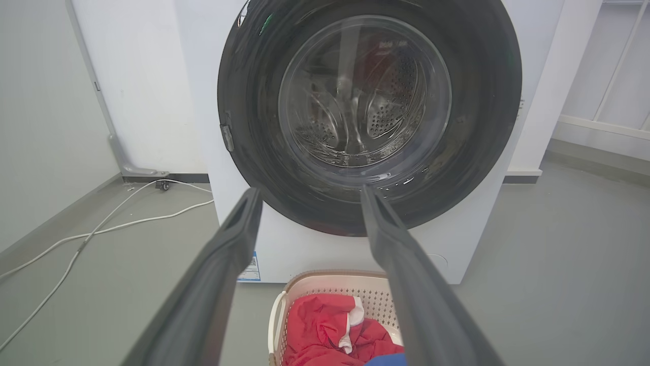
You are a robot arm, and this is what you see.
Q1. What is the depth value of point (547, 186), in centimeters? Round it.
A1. I'd say 114 centimeters.

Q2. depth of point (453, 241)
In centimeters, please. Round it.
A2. It's 58 centimeters away.

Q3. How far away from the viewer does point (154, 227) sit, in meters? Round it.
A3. 0.92 meters from the camera.

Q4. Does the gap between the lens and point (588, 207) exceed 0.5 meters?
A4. Yep

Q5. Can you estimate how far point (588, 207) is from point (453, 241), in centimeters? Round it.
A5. Looks like 90 centimeters.

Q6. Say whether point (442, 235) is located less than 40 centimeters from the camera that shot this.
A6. Nope

